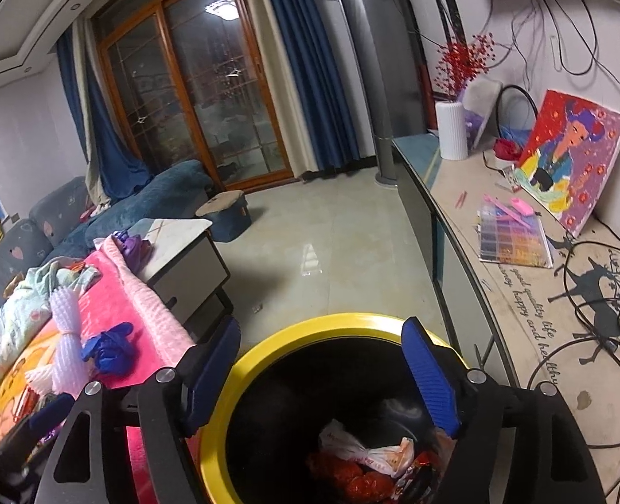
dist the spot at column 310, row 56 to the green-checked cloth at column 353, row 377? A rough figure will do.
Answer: not in the image
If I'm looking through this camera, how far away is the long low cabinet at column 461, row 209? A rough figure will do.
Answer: 55 centimetres
